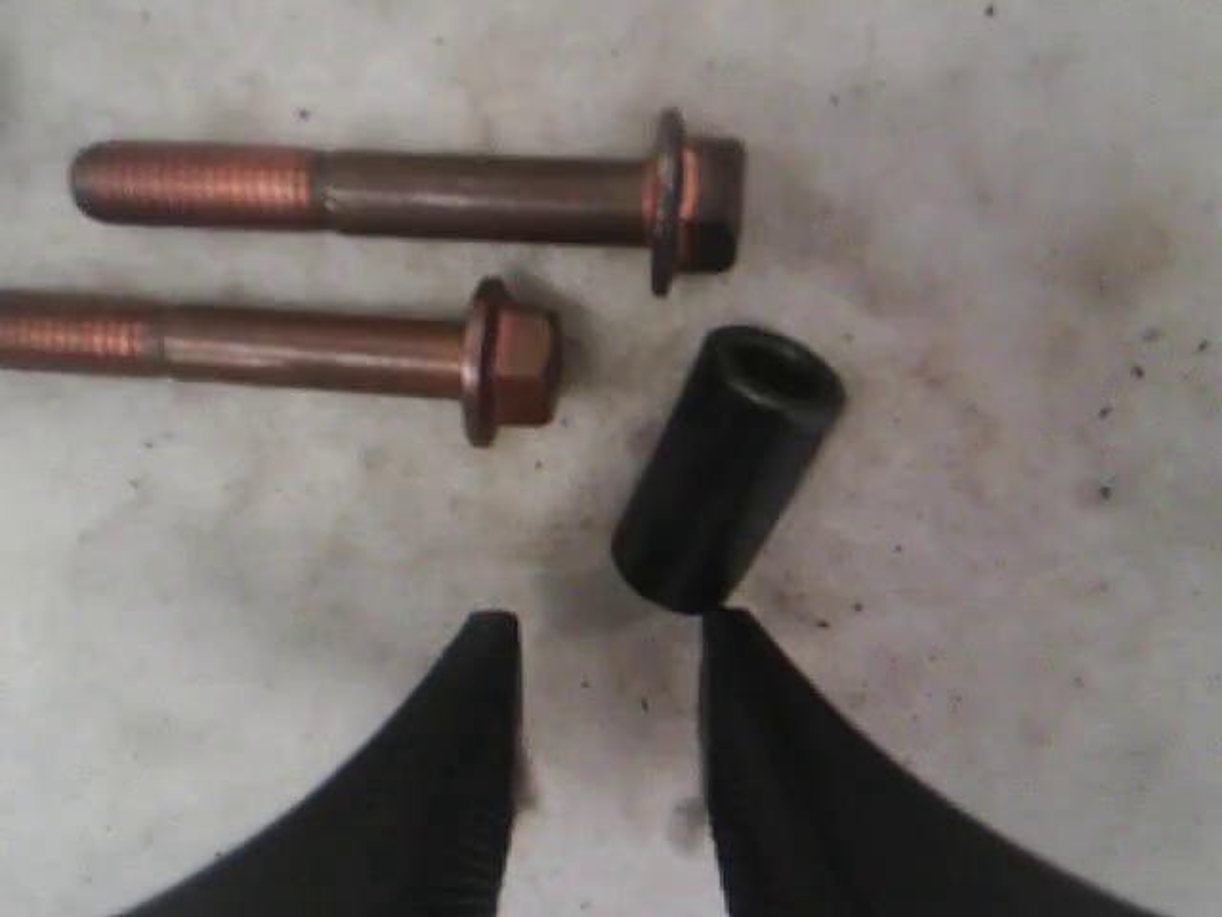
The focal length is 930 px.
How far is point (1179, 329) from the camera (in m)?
0.130
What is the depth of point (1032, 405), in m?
0.133
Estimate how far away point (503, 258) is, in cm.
12.3
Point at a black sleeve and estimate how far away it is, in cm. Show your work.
Pixel: (730, 470)
Endpoints: (659, 605), (791, 340)
Size in pixels = √((791 − 659)² + (605 − 340)²) = 296 px
Real size ≈ 4.0 cm
Depth = focal length × real size / size in pixels = 930 × 4.0 / 296 = 12.6 cm
